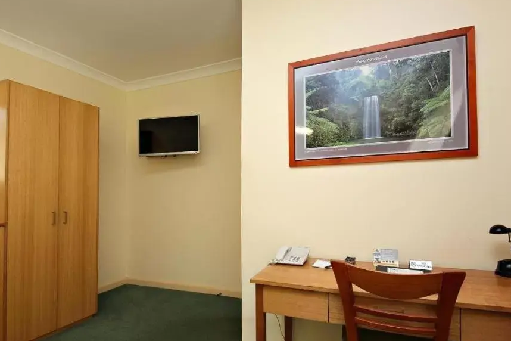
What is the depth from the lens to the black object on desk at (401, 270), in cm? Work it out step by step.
Opposite edges: (374, 266), (429, 272)
Actual size across the view ≈ 28.5 cm
Size in pixels = √((429 − 374)² + (272 − 266)²) = 55 px
Focal length ≈ 300 px
Depth = focal length × actual size ÷ size in pixels = 300 × 28.5 ÷ 55 = 155.5 cm
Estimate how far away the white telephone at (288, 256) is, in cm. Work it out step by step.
Opposite edges: (275, 254), (308, 257)
Actual size across the view ≈ 20.4 cm
Size in pixels = √((308 − 275)² + (257 − 254)²) = 33 px
Depth = focal length × actual size ÷ size in pixels = 300 × 20.4 ÷ 33 = 185.5 cm
